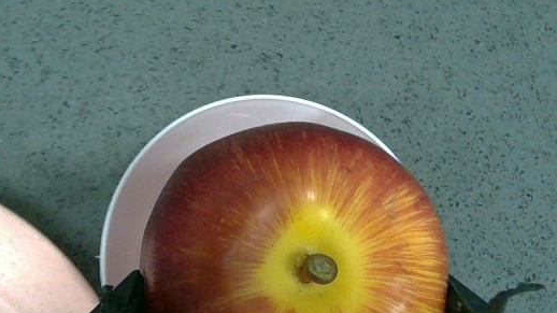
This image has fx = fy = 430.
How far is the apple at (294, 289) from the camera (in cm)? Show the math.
Physical size ≈ 6.4 cm
Endpoints: (146, 289), (445, 289)
Size in pixels = 445 - 146 = 299 px
Distance from the camera = focal length × physical size / size in pixels = 430 × 6.4 / 299 = 9.2 cm
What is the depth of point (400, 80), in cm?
23.2
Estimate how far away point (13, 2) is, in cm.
21.1
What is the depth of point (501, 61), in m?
0.247
